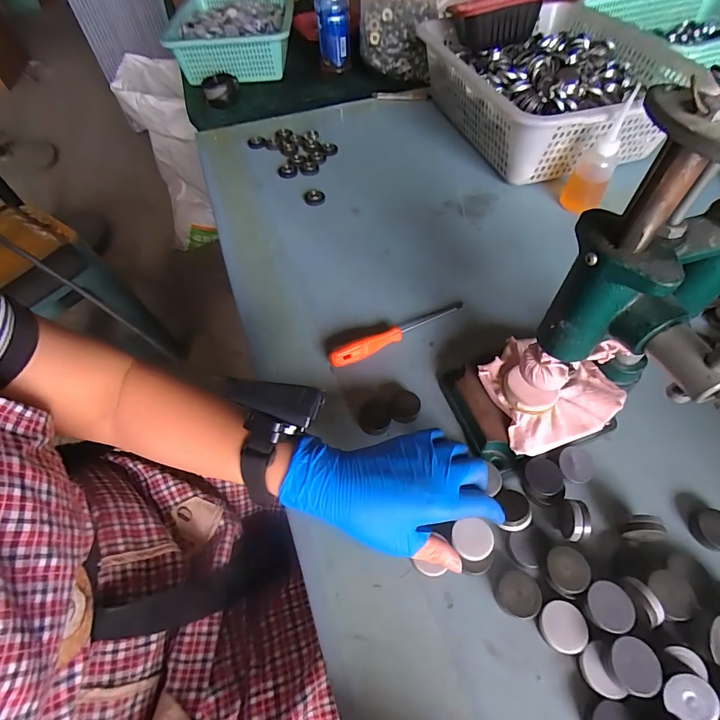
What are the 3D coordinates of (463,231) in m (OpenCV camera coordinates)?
(0.151, -0.188, 0.574)

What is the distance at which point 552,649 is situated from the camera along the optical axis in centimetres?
29.9

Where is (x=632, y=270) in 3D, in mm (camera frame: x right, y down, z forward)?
(157, -51, 227)

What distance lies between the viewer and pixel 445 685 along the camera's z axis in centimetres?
29.1

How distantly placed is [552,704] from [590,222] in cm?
34.0

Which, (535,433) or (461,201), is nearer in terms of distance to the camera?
(535,433)

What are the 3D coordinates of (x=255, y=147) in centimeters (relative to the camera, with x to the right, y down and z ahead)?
(-20.3, -41.1, 76.1)

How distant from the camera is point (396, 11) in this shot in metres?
0.825

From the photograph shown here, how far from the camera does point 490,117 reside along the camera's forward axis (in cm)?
60.2

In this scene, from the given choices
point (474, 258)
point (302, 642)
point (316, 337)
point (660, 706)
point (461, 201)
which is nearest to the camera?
point (660, 706)

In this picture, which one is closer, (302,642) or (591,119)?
(302,642)

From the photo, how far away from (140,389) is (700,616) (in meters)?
0.470

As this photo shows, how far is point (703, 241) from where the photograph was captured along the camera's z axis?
0.254m

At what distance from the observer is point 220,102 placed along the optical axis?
869 mm

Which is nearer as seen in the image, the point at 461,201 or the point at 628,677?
the point at 628,677

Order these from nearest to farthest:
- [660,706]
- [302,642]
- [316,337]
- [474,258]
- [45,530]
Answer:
[45,530] < [660,706] < [302,642] < [316,337] < [474,258]

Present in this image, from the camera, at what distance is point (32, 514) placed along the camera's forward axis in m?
0.222

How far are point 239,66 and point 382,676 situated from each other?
1130mm

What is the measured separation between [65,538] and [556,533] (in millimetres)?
372

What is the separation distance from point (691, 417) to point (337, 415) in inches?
14.01

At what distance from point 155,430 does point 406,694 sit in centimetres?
28.0

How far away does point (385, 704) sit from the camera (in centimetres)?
28.4

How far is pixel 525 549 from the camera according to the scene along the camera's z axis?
0.332m
